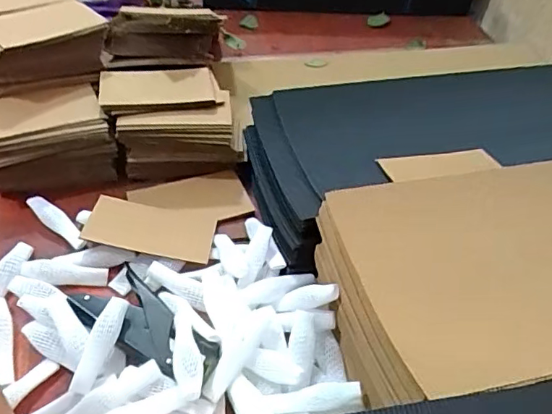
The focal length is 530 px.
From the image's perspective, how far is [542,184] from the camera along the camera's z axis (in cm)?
55.7

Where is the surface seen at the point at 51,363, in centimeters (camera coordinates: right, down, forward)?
(-21.0, 14.7, 48.4)

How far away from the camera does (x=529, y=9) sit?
1.083 m

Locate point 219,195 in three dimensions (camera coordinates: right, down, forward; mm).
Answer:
(-73, -15, 673)

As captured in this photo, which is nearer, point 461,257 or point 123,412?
point 123,412

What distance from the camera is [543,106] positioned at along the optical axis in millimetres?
771

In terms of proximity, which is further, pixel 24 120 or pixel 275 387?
pixel 24 120

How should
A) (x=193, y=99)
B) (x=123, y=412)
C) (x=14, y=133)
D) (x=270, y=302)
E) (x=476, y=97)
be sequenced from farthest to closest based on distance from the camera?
(x=476, y=97), (x=193, y=99), (x=14, y=133), (x=270, y=302), (x=123, y=412)

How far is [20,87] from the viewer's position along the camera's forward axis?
0.644 m

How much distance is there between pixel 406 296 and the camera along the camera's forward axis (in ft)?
1.889

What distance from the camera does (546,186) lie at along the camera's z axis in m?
0.560

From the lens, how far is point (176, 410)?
1.486ft

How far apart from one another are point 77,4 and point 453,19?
31.72 inches

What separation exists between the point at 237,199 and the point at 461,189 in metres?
0.271

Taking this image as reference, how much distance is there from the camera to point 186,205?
649mm

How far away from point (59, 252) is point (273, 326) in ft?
0.853

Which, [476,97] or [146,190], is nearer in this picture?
[146,190]

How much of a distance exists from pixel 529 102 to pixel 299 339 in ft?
1.689

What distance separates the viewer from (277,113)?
661mm

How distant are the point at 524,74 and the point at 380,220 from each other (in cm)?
43.2

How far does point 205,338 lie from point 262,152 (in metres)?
0.254

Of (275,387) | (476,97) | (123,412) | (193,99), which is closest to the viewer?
(123,412)

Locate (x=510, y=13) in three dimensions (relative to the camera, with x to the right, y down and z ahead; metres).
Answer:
(0.495, -0.410, 1.134)
